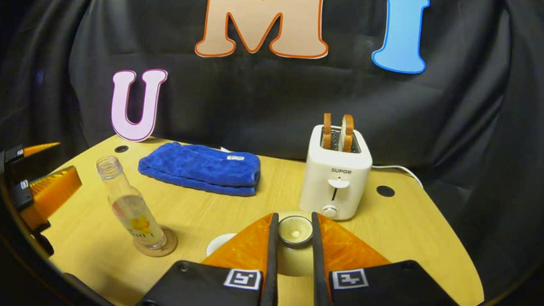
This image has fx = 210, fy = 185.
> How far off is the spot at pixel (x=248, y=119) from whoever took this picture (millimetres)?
630 mm.
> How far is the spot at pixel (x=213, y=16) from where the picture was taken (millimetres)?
446 mm.
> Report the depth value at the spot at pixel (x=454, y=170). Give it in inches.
19.1 in.
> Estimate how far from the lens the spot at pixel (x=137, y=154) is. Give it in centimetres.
59.5 cm.
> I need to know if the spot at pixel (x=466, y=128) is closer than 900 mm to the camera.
Yes.
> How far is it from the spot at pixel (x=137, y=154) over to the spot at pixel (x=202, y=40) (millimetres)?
470 mm.
